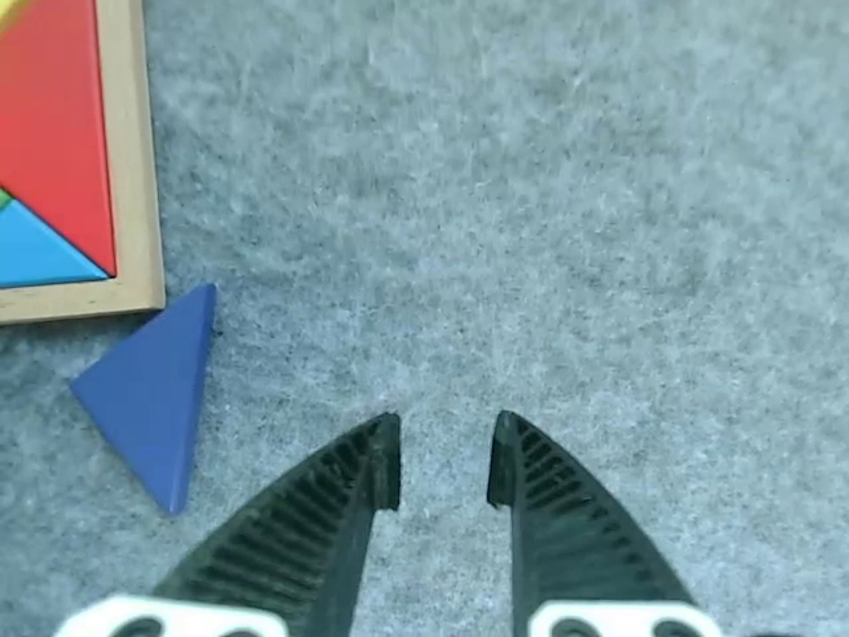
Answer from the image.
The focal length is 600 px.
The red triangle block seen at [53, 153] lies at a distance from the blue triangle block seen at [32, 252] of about 3 cm.
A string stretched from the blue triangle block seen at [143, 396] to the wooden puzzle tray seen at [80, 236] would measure 5 cm.
